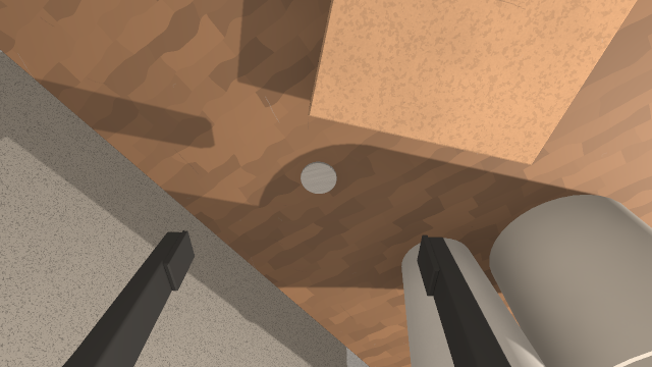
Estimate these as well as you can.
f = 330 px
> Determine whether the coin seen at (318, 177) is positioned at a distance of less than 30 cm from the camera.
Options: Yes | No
Yes
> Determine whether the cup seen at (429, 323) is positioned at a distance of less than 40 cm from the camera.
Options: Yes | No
Yes
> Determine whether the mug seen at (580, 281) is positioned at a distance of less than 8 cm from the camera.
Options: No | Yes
No
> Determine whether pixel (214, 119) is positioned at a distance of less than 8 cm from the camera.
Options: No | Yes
No
